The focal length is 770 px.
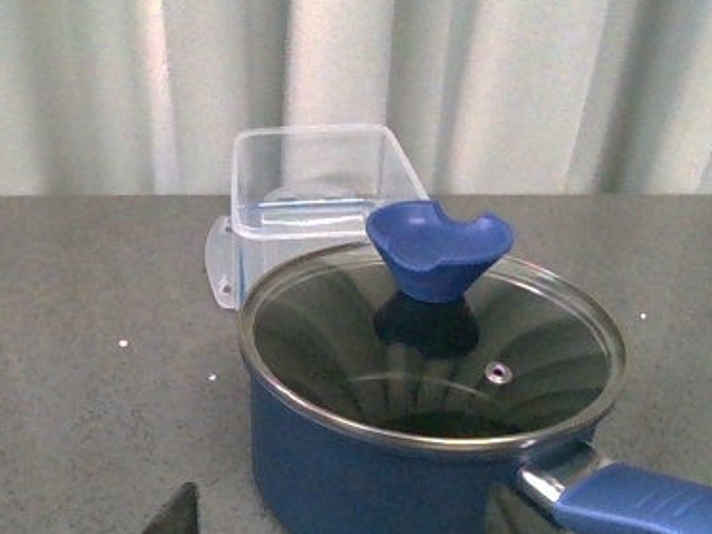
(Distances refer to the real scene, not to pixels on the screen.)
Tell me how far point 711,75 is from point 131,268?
0.54 m

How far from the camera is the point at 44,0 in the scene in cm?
63.8

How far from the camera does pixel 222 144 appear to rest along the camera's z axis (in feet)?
2.29

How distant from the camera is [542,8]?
2.241ft

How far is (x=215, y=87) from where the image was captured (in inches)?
26.54

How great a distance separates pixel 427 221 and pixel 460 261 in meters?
0.05

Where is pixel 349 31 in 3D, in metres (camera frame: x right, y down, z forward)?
(-0.007, -0.196, 0.661)

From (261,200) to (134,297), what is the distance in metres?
0.18

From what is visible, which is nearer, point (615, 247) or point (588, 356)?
point (588, 356)

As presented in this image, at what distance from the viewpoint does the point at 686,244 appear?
0.67 metres

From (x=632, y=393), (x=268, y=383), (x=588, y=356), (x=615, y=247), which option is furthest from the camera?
(x=615, y=247)

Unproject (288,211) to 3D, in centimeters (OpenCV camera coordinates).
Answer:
(-6.0, -4.8, 66.7)

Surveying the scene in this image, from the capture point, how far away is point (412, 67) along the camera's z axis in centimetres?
70.5

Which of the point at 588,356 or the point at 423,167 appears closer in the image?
the point at 588,356

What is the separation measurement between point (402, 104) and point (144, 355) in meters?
0.36

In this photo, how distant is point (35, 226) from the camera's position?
639mm

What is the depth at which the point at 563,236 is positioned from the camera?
2.206ft

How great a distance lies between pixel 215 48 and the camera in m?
0.66

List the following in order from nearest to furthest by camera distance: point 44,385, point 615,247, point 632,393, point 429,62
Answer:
point 44,385 < point 632,393 < point 615,247 < point 429,62

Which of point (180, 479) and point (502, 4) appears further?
point (502, 4)

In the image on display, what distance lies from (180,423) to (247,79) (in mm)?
369

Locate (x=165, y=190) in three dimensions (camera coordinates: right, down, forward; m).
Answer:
(-0.182, -0.073, 0.719)

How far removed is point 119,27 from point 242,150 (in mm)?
149
